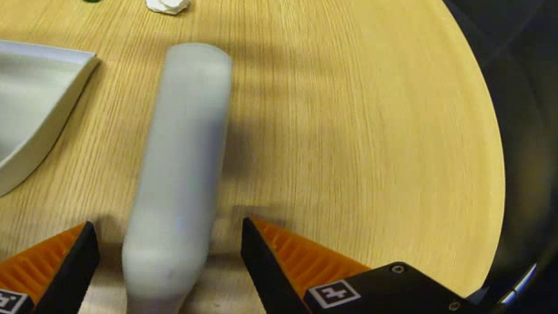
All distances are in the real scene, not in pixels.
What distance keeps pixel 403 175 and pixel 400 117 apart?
2.17 inches

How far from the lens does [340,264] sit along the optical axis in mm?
118

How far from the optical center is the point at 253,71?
0.201 m

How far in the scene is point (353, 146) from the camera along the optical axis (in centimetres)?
21.4

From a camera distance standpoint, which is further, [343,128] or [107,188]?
[343,128]

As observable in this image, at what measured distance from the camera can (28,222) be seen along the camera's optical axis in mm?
122

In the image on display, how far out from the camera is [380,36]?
10.55 inches

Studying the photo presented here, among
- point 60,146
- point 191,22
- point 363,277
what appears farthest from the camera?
point 191,22

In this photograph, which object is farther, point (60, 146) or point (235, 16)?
point (235, 16)

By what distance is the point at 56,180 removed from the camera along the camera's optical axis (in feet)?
0.442

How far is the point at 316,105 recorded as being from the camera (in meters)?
0.213

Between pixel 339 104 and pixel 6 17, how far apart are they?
0.959 ft

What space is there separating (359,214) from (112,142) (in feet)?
0.574

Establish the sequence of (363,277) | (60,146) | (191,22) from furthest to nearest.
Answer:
(191,22), (60,146), (363,277)

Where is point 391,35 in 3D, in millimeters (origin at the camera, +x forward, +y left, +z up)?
(277, -134, 132)

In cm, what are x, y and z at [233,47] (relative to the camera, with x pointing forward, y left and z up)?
(20.1, 3.0, 9.1)

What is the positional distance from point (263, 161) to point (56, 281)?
0.138 metres

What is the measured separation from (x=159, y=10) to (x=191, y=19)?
0.088 feet

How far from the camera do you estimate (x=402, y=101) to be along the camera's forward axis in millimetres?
249

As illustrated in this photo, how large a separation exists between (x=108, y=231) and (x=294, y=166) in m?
0.123

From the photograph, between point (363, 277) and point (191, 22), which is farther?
point (191, 22)

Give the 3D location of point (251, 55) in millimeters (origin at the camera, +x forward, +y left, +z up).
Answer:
(205, 17, 85)

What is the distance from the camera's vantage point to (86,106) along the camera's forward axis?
152 millimetres
